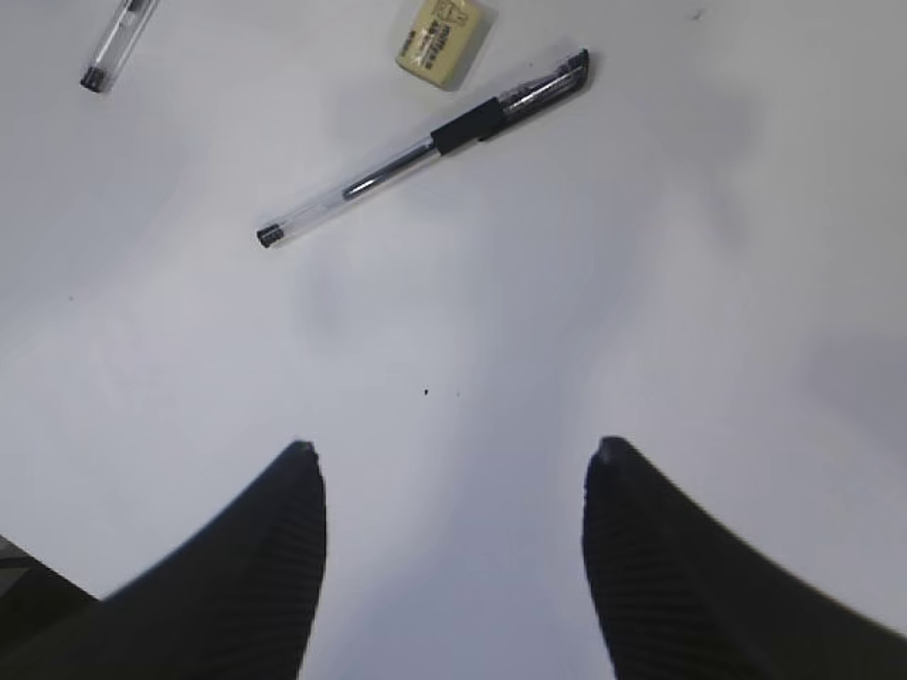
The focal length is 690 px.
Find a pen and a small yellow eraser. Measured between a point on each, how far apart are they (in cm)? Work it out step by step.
Pen: at (520, 102), depth ≈ 27.2 cm
Small yellow eraser: at (445, 24), depth ≈ 27.0 cm
Gap in the image plane ≈ 4.1 cm
Depth gap = 27.2 - 27.0 = 0.2 cm
Total distance = √(gap in the image plane² + depth gap²) = √(4.1² + 0.2²) = 4.1 cm
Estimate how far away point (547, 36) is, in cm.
27.7
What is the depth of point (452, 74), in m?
0.28
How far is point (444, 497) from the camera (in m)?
0.29
